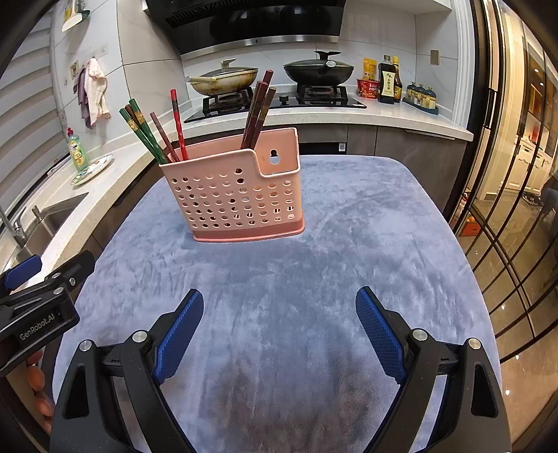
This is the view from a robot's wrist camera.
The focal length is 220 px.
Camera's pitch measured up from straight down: 48°
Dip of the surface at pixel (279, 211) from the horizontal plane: 88°
